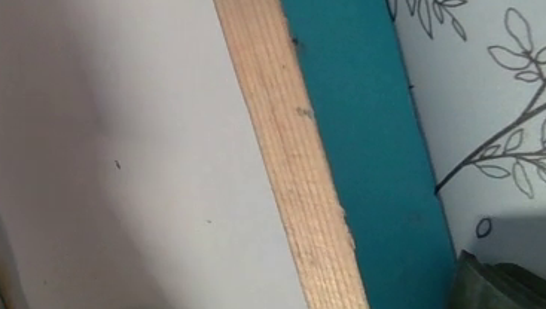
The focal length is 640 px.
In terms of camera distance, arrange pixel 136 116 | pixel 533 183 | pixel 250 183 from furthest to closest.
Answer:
pixel 136 116 > pixel 250 183 > pixel 533 183

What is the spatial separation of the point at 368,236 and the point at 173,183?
73mm

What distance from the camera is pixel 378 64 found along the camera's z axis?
10.0 centimetres

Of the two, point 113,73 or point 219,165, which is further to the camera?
point 113,73

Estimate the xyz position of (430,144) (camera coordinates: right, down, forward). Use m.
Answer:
(0.023, -0.002, 0.104)

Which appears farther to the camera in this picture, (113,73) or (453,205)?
(113,73)

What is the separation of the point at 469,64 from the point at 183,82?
67 mm

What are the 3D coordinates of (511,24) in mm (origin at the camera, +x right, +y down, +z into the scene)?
(29, -17, 87)

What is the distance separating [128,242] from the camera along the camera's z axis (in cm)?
19.6

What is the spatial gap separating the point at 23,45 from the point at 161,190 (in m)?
0.084

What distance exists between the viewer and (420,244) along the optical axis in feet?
0.348

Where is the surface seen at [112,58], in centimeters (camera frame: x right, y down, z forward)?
(-4.2, -2.5, 16.4)

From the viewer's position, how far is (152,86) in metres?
0.153

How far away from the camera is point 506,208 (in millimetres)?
99

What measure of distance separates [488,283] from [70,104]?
140mm

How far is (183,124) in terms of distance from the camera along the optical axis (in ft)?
0.487

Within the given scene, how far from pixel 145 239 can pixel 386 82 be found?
0.352ft

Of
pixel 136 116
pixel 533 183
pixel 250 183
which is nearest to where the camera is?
pixel 533 183

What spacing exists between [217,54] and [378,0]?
4.1 centimetres

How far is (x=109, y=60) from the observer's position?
16.5 centimetres

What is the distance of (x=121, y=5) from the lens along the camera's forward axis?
5.92 inches

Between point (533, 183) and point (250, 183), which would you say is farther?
point (250, 183)

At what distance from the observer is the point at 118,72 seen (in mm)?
163
